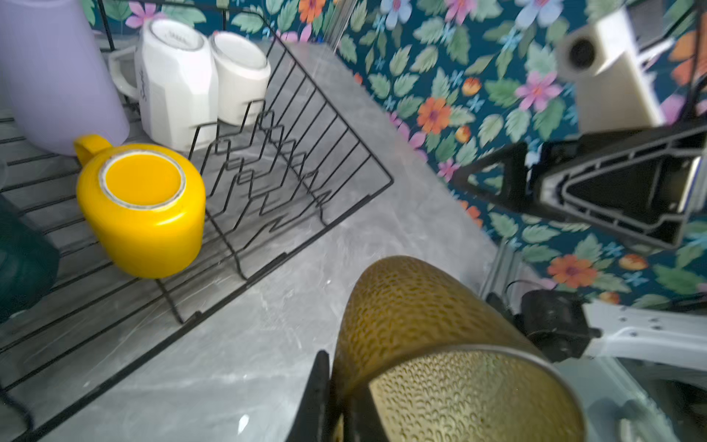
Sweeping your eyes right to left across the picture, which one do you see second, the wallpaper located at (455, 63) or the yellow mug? the yellow mug
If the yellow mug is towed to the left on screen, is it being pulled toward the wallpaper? no
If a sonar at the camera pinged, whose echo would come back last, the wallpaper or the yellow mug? the wallpaper
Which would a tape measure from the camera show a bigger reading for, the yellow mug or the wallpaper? the wallpaper
